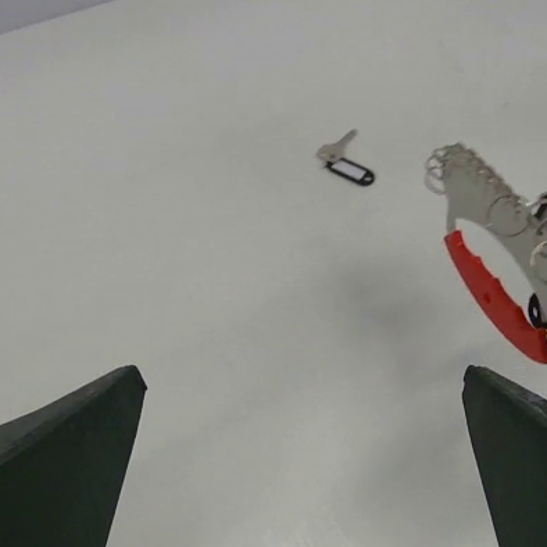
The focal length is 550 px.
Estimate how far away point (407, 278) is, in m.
0.46
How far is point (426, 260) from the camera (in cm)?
46.6
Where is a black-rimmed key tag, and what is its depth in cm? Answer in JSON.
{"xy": [346, 168], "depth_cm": 50.7}
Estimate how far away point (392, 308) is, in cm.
44.1
